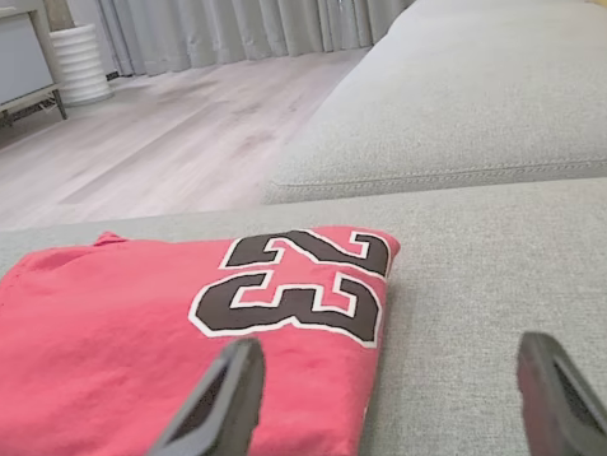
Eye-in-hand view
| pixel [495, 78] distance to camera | 78.4 centimetres |
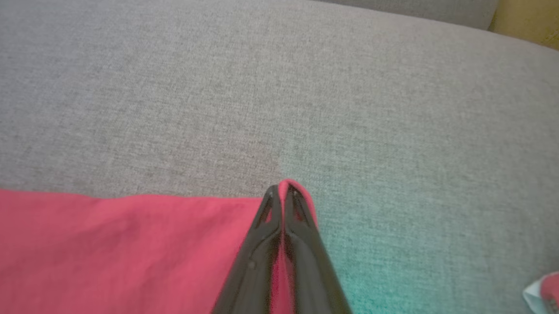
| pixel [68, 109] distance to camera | 12.6 centimetres |
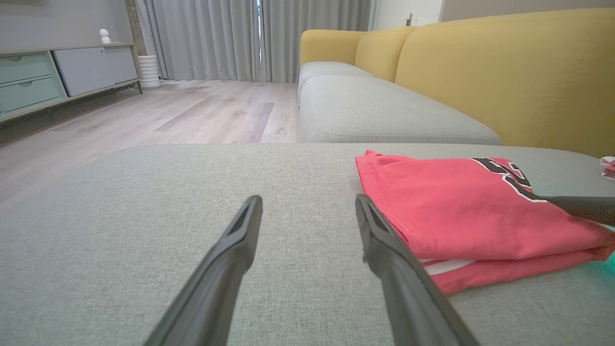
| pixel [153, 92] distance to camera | 259.6 centimetres |
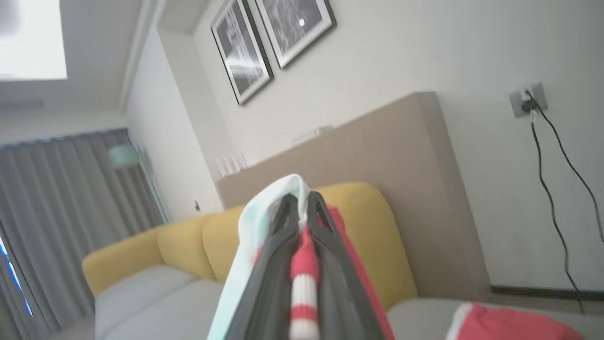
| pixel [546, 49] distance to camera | 63.0 centimetres |
